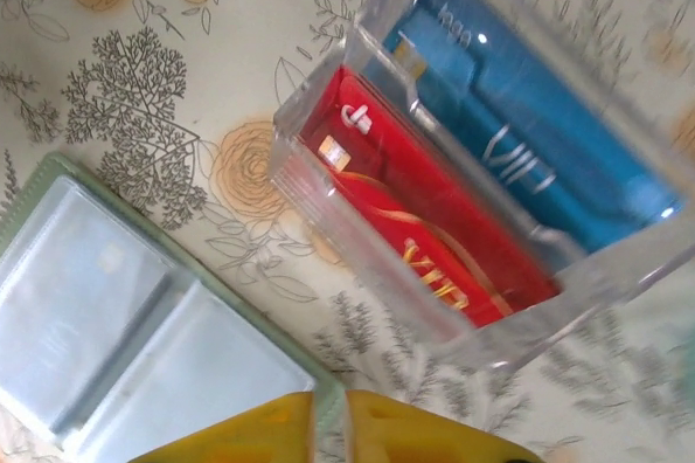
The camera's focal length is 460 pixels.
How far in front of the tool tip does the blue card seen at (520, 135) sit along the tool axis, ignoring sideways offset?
about 56 mm
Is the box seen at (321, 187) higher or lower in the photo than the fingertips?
higher
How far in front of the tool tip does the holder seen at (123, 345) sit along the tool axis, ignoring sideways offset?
about 79 mm
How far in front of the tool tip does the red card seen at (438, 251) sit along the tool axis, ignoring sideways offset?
about 60 mm
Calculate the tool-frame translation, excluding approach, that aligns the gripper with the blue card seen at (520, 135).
53 mm to the right / 45 mm up
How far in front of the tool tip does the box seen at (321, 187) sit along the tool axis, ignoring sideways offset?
about 85 mm
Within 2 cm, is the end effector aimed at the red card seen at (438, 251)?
no
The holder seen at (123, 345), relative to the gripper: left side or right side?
left
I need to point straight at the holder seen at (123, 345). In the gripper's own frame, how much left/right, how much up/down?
82 mm to the left / 45 mm down
